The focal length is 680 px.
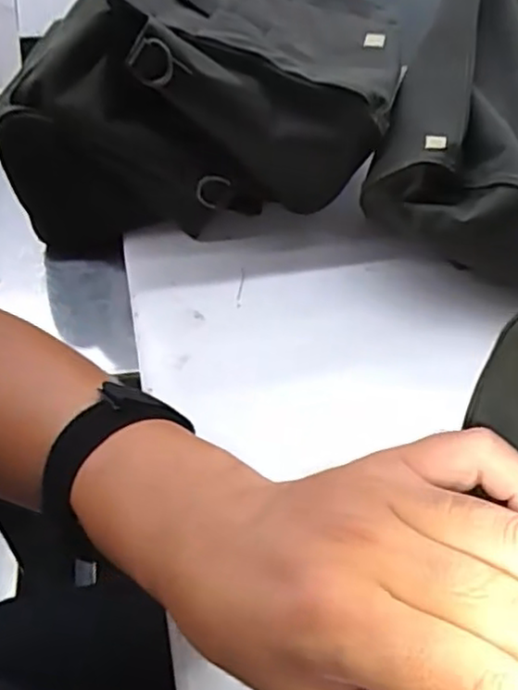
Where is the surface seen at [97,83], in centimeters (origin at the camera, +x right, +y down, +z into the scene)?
(-11.5, -18.9, 51.6)

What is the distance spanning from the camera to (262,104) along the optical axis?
1.597 feet

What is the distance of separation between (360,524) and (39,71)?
464 mm

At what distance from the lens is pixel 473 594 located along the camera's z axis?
16.8 centimetres

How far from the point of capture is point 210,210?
0.559 meters

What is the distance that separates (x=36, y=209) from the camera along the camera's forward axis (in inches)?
22.77

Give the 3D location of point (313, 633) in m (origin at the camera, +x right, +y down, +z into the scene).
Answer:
(0.014, 0.075, 0.173)

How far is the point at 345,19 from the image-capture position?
2.048 feet

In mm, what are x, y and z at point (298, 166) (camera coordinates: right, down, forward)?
(32, -134, 521)

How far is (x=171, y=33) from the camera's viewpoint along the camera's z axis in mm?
466

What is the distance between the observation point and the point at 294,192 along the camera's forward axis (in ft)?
1.797

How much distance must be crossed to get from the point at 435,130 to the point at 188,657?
0.371m

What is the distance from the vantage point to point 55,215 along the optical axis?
585 mm

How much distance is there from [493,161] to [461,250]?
0.210 ft

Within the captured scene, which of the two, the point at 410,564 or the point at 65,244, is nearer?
the point at 410,564

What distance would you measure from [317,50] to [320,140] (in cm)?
9.5

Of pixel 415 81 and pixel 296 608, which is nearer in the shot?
pixel 296 608

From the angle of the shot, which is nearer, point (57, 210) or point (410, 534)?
point (410, 534)

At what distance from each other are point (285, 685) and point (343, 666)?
0.039 meters

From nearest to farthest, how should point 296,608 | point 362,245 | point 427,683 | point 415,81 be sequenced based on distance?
point 427,683
point 296,608
point 415,81
point 362,245

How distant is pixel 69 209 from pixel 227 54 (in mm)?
188

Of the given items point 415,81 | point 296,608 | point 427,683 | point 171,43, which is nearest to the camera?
point 427,683

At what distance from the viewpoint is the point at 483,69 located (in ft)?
1.821
